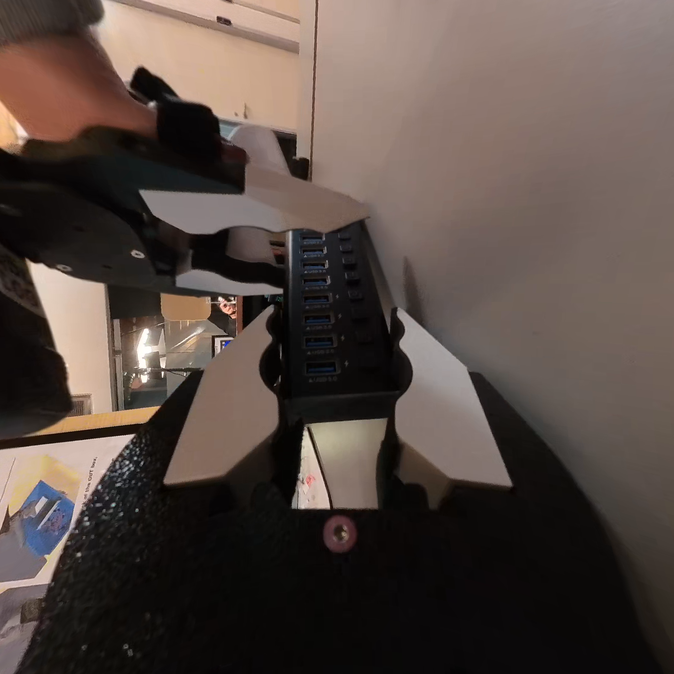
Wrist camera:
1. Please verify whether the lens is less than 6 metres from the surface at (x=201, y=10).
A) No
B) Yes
B)
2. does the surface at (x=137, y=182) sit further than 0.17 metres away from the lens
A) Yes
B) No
B)
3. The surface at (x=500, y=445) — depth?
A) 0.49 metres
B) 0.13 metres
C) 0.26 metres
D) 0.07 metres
D)
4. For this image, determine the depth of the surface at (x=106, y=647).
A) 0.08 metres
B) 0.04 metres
B)
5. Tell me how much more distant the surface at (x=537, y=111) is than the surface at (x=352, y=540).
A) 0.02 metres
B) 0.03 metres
B)
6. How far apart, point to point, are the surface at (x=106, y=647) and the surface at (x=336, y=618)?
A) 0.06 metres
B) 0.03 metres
B)
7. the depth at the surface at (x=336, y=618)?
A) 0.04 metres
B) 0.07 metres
A)
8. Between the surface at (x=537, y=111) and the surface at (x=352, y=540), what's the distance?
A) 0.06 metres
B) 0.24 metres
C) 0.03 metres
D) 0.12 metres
D)
